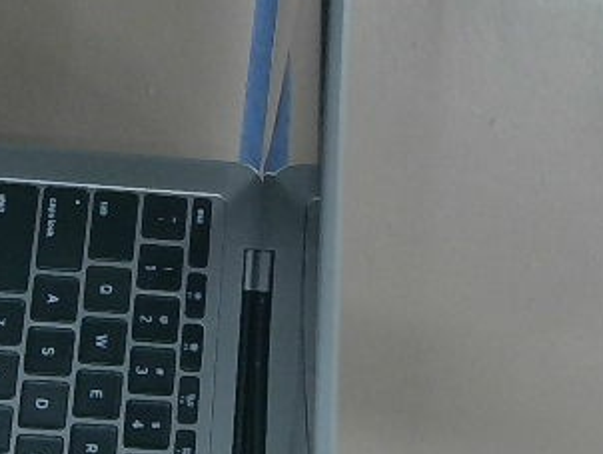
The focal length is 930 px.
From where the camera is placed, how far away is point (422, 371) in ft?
1.280

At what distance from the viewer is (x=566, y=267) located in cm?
41.9

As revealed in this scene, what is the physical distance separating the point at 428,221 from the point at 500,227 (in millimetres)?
34

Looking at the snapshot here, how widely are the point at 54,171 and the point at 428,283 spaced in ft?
0.533

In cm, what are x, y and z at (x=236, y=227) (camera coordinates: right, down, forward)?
(-2.6, 0.0, 36.9)

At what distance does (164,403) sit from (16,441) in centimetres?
5.5

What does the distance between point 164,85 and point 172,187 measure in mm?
47

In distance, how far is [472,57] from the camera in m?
0.429

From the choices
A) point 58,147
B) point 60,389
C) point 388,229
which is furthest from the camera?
point 388,229

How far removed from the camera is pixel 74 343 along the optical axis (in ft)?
1.124

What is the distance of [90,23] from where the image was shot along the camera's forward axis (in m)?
0.384

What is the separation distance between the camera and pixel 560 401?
0.405m

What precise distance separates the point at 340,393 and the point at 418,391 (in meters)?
0.034

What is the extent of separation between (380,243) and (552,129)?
0.102 meters

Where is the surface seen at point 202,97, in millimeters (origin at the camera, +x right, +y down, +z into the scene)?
(-41, -54, 388)

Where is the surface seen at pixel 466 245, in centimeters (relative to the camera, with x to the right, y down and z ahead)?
(7.1, 0.8, 40.9)

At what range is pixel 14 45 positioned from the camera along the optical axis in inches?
14.69

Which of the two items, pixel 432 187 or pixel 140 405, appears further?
pixel 432 187

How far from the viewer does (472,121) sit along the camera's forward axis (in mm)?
422

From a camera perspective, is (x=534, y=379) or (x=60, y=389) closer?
(x=60, y=389)

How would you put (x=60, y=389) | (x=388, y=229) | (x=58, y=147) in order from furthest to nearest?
(x=388, y=229), (x=58, y=147), (x=60, y=389)

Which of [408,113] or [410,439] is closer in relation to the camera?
[410,439]

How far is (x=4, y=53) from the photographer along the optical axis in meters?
0.371
